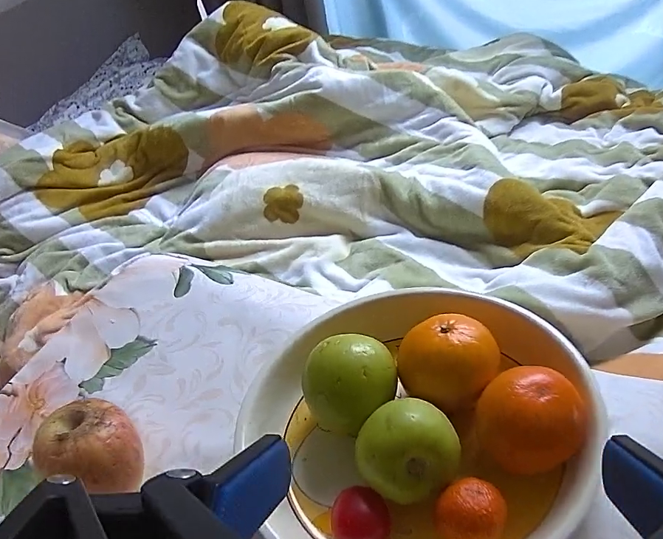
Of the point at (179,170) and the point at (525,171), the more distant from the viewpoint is the point at (179,170).
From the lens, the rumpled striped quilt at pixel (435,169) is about eight hundred seven millimetres away.
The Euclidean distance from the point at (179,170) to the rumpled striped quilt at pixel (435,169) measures five hundred two millimetres.
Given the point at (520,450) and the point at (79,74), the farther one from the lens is the point at (79,74).
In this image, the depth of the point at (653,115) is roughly eight hundred forty-five millimetres.
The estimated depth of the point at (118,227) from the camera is nine hundred thirty-nine millimetres.
